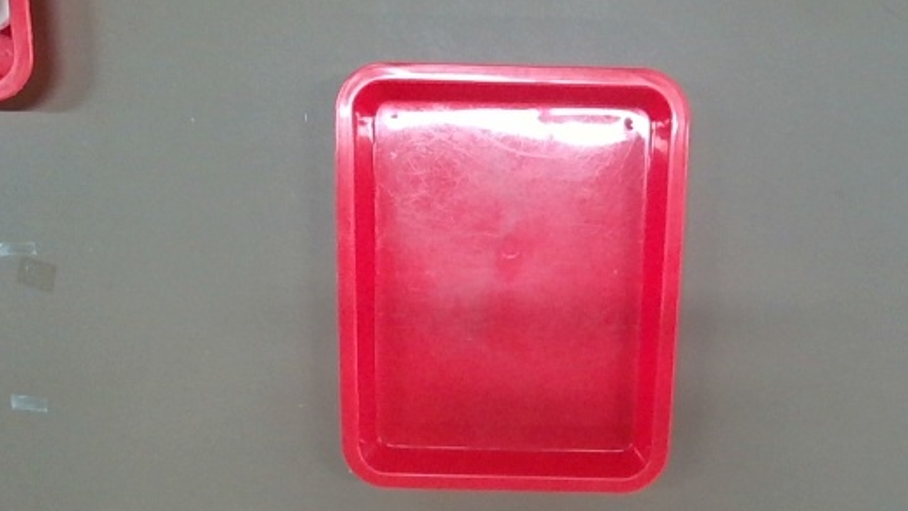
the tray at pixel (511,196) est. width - 266 mm
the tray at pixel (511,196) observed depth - 542 mm
